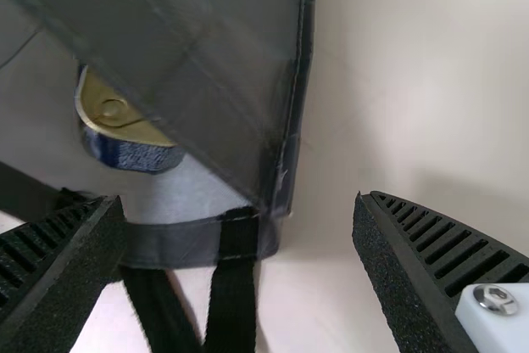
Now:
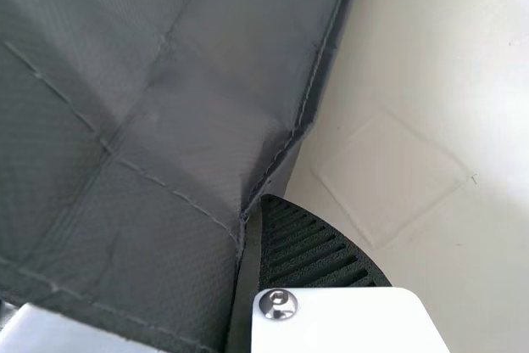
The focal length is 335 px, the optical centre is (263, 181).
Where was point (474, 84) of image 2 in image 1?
[385, 28]
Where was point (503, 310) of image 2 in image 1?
[399, 174]
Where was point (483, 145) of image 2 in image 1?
[391, 71]
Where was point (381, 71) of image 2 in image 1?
[317, 18]
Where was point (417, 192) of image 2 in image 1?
[346, 106]
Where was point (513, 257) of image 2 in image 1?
[407, 141]
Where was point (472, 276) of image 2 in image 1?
[382, 156]
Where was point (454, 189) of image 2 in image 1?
[371, 102]
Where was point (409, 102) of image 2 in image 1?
[340, 41]
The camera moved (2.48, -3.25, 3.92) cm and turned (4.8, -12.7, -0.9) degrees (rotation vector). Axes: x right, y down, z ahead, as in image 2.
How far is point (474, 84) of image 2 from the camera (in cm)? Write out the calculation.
Same point in image 1: (385, 28)
Lens distortion: small
With the camera's turn undone = (385, 28) rotated by (-4.8, 12.7, 0.9) degrees = (474, 48)
Parallax in y = 48 − 84 = -36 px
Pixels from centre = 48 − 181 = -133 px
Depth = (focal length × move down − pixels from centre × move ahead) / parallax = (335 × (-3.25) − (-133) × 3.92) / (-36) = (-1088.75 − (-521.36)) / (-36) = -567.39 / (-36) = 15.8 cm
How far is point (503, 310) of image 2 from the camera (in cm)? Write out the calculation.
Same point in image 1: (399, 174)
Lens distortion: small
With the camera's turn undone = (399, 174) rotated by (-4.8, 12.7, 0.9) degrees = (496, 206)
Parallax in y = 206 − 310 = -104 px
Pixels from centre = 206 − 181 = 25 px
Depth = (focal length × move down − pixels from centre × move ahead) / parallax = (335 × (-3.25) − 25 × 3.92) / (-104) = (-1088.75 − 98) / (-104) = -1186.75 / (-104) = 11.4 cm
